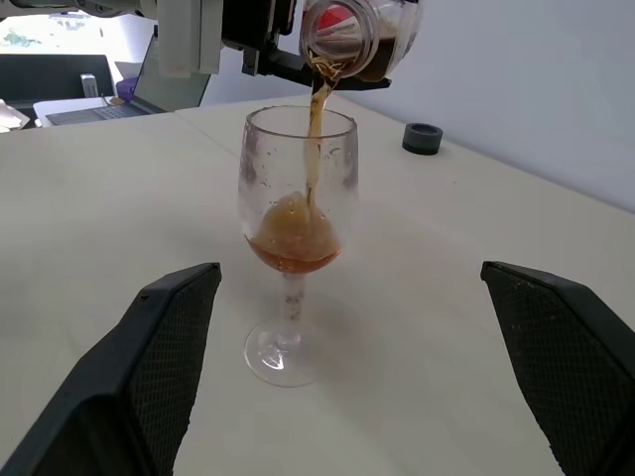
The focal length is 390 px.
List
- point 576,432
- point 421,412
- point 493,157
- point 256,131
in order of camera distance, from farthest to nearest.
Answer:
point 493,157 > point 421,412 > point 256,131 > point 576,432

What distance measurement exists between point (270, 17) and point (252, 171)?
0.086 metres

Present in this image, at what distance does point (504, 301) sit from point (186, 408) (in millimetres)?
75

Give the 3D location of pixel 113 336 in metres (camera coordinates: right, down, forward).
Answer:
(-0.033, 0.016, 0.065)

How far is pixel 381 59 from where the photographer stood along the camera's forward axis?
20.9 centimetres

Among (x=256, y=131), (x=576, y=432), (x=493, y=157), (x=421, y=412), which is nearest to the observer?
(x=576, y=432)

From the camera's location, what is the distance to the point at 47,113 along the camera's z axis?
3.270ft

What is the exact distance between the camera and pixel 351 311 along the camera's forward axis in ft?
1.158

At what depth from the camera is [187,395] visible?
7.8 centimetres

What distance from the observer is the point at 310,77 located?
23.4 centimetres

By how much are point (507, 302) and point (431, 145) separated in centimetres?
62.7

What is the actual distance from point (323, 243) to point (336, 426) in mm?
132

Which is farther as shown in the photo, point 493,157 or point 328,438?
point 493,157

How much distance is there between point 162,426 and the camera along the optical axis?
0.219ft

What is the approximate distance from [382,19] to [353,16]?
0.016 m

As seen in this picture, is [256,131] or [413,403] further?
[413,403]

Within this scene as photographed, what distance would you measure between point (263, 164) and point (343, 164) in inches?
1.66

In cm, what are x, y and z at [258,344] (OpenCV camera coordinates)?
(-4.2, 8.5, 31.3)

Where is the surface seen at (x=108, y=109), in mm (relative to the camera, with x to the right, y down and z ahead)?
(-546, -347, 1050)

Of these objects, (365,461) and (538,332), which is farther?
(365,461)

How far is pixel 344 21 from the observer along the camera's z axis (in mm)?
196

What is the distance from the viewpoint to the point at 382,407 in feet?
0.918

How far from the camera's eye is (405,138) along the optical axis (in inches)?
27.18
